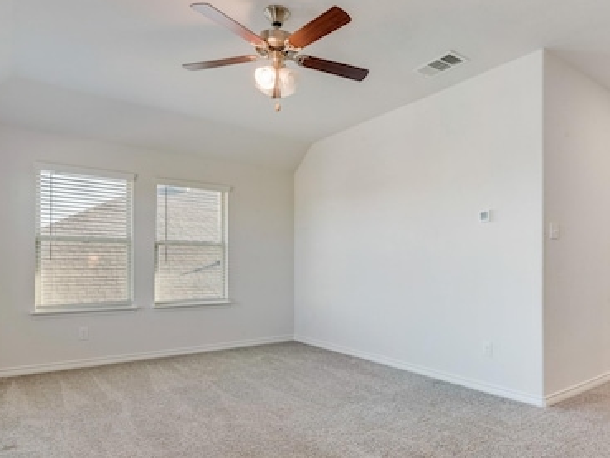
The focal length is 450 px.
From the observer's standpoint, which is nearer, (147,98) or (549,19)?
(549,19)

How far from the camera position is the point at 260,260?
621 cm

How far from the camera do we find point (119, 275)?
5273mm

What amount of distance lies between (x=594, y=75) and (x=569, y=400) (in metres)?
2.82

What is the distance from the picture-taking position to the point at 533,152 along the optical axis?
11.3 feet

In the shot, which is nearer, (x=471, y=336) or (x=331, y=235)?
(x=471, y=336)

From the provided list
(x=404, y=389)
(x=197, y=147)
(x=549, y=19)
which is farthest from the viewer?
(x=197, y=147)

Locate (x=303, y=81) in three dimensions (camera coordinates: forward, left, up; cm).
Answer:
(416, -1, 131)

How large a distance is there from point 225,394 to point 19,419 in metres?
1.47

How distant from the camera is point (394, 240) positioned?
4799 mm

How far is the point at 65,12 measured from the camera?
3.13 metres

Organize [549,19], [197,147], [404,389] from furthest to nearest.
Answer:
[197,147] → [404,389] → [549,19]

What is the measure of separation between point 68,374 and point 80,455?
225cm

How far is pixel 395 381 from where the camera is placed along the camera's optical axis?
4.09 m

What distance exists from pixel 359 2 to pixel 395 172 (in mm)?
2193

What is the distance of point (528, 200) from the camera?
346 centimetres

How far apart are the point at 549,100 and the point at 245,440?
3.39 m

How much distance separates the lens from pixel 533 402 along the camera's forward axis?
3244 millimetres

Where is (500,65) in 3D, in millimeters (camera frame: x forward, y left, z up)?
(3705, -1646, 1354)

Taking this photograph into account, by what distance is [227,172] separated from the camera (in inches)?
237

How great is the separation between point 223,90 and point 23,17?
1.60 metres

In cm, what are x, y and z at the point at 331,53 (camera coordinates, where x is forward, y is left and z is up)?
(355, -23, 133)

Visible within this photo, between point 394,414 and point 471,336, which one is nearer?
point 394,414
